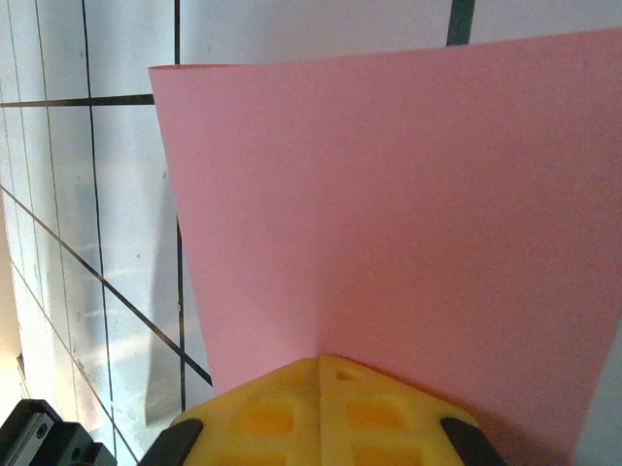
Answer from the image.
Find the real distance, not the image one, between the point at <275, 215> and the point at <158, 27>.
92 mm.
Please tell me the depth of the point at <606, 61> as seen from the camera.
50 mm.
distance from camera to the point at <140, 131>?
158 mm.
Give me the depth of the point at <158, 27>.
135 mm.
Which is farther from the spot the photo was taken from, the point at <239, 192> or the point at <408, 441>?
The point at <239, 192>.
